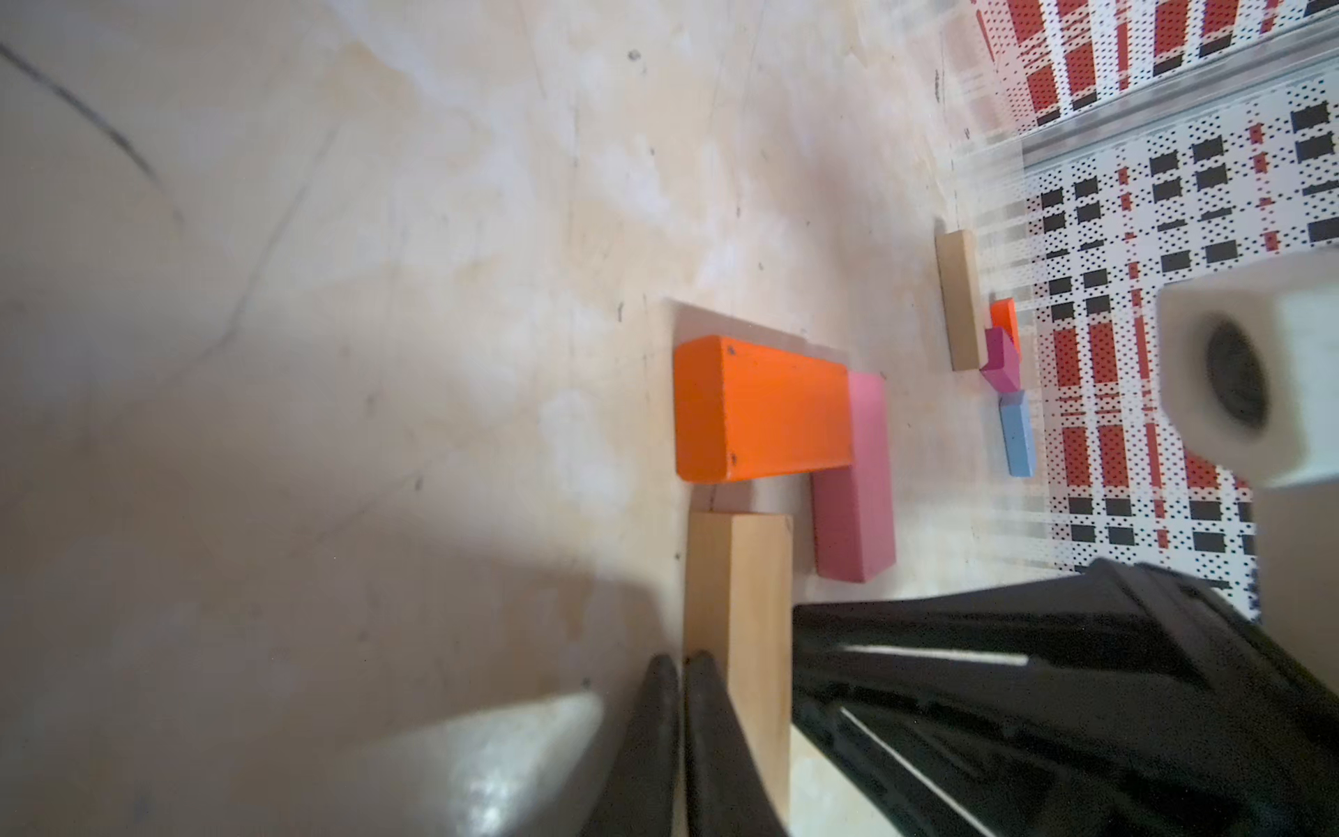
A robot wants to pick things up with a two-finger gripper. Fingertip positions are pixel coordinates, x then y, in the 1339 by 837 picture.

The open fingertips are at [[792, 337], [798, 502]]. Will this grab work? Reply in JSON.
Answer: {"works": true}

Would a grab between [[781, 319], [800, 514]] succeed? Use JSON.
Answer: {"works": true}

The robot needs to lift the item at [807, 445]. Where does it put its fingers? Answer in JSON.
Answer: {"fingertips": [[785, 325], [794, 511]]}

